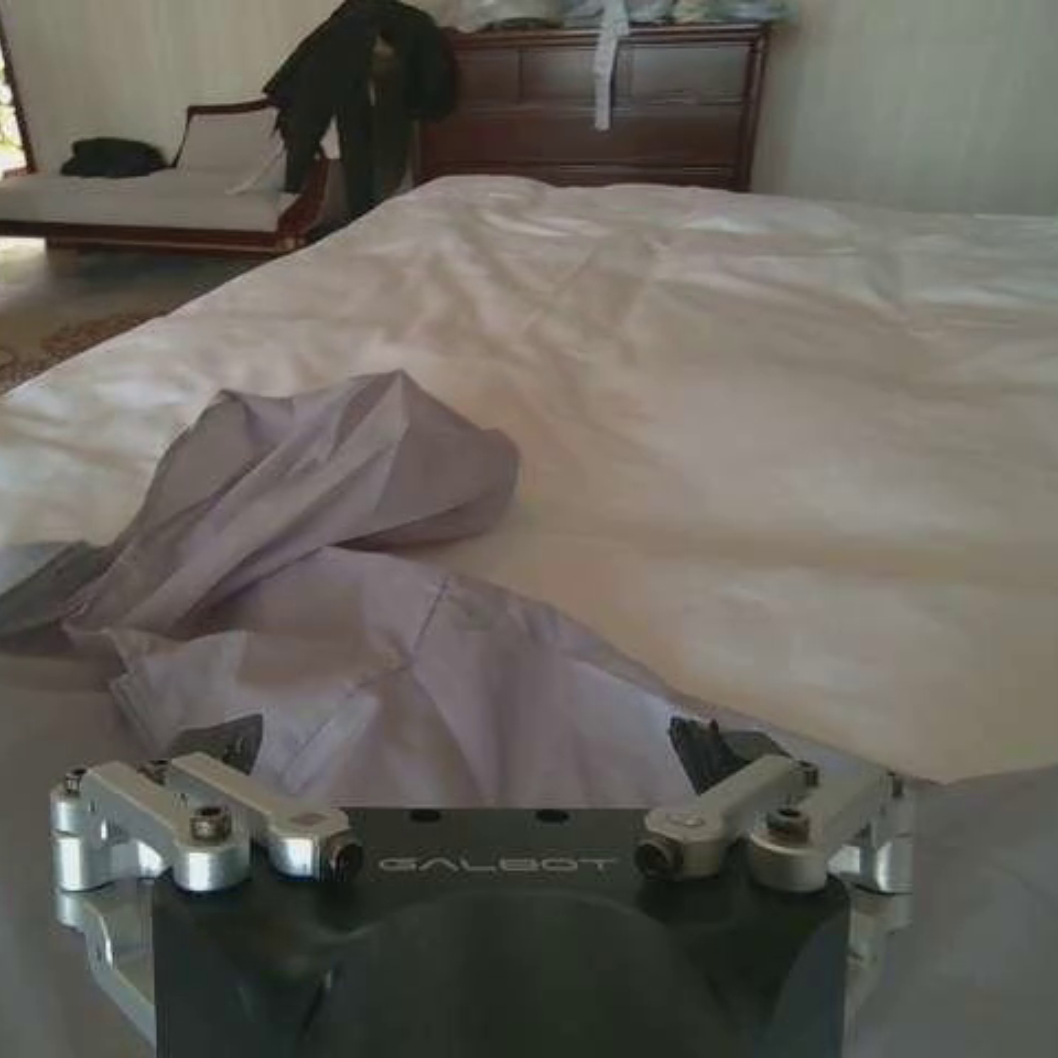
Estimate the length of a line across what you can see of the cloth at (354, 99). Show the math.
True size: about 45.9 cm
Edge pixels: (294, 50), (405, 141)
Size in the image = sqrt((405 - 294)^2 + (141 - 50)^2) = 144 px
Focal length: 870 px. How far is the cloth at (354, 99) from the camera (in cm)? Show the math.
Depth = focal length * true size / size in the image = 870 * 45.9 / 144 = 277.3 cm
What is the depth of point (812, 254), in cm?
109.9
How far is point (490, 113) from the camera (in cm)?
295.5
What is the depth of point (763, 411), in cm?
65.9
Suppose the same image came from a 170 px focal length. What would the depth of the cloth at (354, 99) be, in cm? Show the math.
Depth = focal length * true size / size in the image = 170 * 45.9 / 144 = 54.2 cm
